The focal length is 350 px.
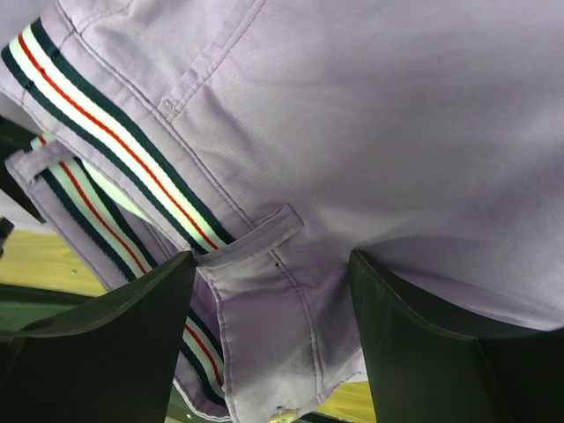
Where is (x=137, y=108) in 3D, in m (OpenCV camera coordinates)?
(-0.057, -0.041, 0.133)

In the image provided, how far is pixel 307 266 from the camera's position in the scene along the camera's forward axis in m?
0.151

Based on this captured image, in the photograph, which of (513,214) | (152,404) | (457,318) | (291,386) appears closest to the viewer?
(457,318)

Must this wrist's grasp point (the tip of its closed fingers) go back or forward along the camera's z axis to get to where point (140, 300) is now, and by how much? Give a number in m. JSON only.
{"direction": "back", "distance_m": 0.056}

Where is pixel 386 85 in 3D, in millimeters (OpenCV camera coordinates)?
(35, -44, 118)

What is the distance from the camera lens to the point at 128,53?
0.425 feet

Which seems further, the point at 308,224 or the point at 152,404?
the point at 308,224

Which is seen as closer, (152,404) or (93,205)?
(152,404)

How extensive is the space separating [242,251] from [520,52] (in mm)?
117

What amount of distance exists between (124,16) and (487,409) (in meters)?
0.155

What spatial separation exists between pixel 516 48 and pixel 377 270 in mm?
79

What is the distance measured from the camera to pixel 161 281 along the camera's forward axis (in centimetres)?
10.8

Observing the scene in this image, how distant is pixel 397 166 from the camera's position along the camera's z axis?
128mm

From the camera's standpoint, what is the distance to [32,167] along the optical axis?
0.167 m

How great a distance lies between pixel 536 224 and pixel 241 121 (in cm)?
11.4

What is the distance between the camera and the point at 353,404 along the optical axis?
11.04 inches

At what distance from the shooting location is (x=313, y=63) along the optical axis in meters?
0.118

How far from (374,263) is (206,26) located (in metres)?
0.104

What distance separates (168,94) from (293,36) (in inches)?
2.05

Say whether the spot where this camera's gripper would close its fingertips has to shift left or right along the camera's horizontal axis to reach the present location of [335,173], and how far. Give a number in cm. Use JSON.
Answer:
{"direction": "right", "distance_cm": 2.6}

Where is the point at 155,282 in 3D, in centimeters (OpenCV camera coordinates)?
(-4.0, 2.1, 10.6)

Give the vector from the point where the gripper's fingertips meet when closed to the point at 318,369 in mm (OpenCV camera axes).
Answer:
(22, 52, 9)

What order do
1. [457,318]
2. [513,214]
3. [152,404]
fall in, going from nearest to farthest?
[457,318] < [152,404] < [513,214]

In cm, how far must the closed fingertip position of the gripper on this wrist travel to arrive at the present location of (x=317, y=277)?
2.3

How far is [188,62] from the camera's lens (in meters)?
0.128

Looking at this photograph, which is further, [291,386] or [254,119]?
[291,386]

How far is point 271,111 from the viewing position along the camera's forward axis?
12.9 cm
